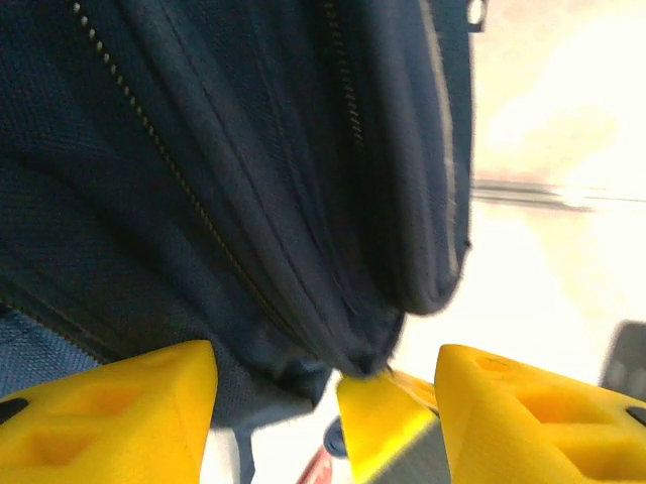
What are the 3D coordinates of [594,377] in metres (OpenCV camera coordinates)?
(0.430, 0.217, 0.617)

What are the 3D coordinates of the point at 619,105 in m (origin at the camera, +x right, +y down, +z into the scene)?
(0.411, -0.186, 0.539)

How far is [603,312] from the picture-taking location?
653 millimetres

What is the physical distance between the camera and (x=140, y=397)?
2.61 inches

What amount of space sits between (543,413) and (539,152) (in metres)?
0.716

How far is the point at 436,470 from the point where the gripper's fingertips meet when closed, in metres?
0.058

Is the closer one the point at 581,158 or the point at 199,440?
the point at 199,440

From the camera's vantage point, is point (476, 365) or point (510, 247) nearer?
point (476, 365)

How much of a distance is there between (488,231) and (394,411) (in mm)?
734

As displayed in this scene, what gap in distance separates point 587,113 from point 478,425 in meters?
0.653

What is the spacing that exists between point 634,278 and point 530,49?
43.1cm

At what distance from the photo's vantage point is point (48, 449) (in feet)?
0.195

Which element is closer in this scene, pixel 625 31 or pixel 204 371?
pixel 204 371

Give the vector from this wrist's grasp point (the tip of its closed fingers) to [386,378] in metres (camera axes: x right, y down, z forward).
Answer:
(0.022, 0.019, 0.045)

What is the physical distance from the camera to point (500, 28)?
499 millimetres

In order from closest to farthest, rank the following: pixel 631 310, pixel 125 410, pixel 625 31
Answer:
pixel 125 410
pixel 625 31
pixel 631 310

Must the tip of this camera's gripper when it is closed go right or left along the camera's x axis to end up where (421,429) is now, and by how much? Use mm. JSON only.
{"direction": "right", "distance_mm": 30}

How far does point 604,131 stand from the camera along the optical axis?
1.931 feet

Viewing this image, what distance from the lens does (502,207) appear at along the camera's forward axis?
803 mm

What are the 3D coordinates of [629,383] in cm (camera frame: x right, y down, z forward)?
(11.6, 5.4, 14.7)

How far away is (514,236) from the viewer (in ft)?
2.514

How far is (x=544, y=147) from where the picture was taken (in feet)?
2.171

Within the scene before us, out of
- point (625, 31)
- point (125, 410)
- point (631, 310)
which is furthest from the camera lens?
point (631, 310)

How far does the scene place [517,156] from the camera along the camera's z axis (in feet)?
2.316

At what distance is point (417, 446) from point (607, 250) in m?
0.749

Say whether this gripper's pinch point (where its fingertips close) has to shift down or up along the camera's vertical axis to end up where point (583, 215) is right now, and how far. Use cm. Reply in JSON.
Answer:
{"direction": "up", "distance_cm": 7.7}

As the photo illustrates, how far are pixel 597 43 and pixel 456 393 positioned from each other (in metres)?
0.569
